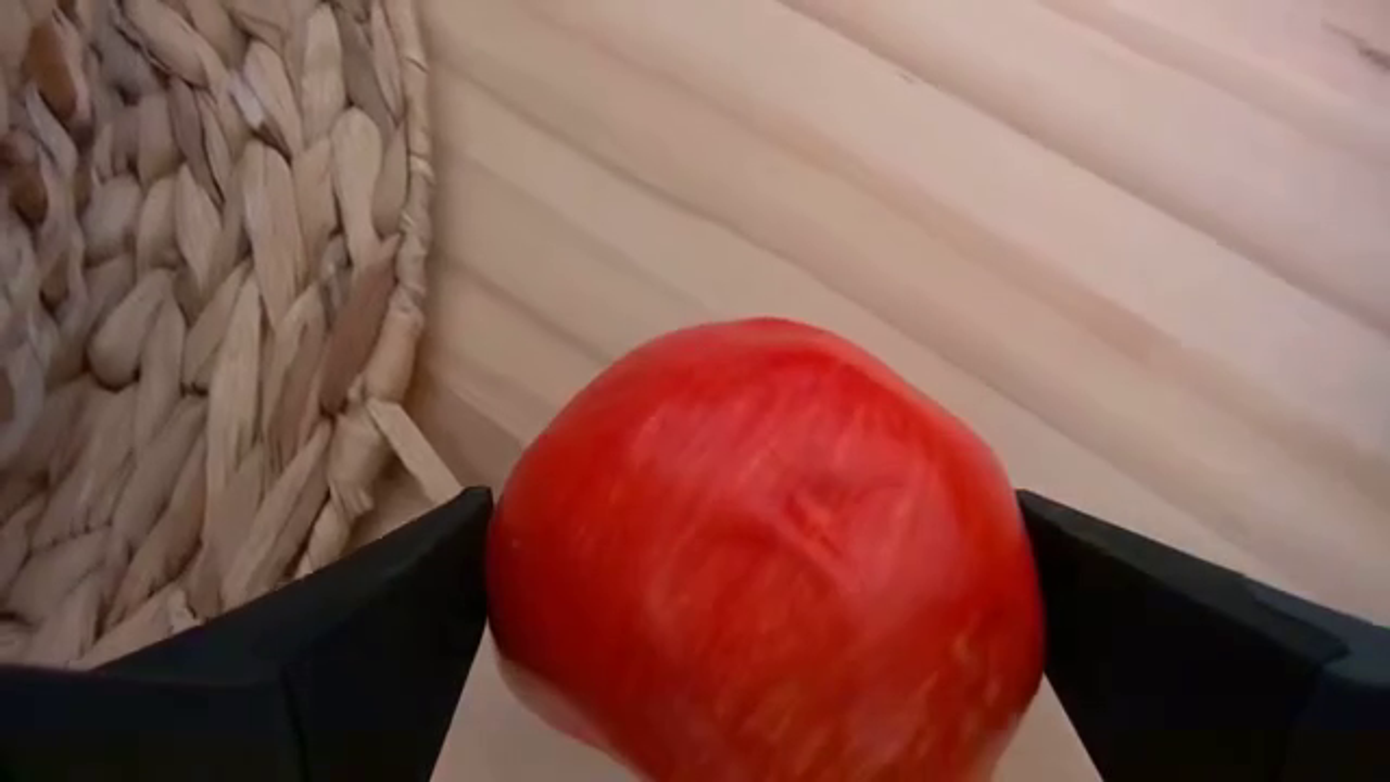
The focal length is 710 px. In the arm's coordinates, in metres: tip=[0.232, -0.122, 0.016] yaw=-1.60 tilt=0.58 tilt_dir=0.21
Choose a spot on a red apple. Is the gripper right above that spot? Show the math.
Red apple: pixel (759, 541)
Going straight down, the gripper lands at: (757, 515)
Gap right in the picture ≈ 0.002 m
Gap up in the picture ≈ -0.005 m
Picture right, in the arm's axes = (cos(yaw), sin(yaw)) = (cos(-1.60), sin(-1.60)) = (-0.029, -1.000)
Picture up, in the arm's axes = (-sin(yaw), cos(yaw)) = (1.000, -0.029)
Move = gap right × picture right + gap up × picture up = 0.002 × (-0.029, -1.000) + (-0.005) × (1.000, -0.029) = (-0.005, -0.002) m
Target = tip + move = (0.232, -0.122) + (-0.005, -0.002) = (0.227, -0.124) m
Distance to move = √((-0.005)² + (-0.002)²) = 0.005 m
Lined up (within 0.02 m)? 0.005 < 0.02, so yes
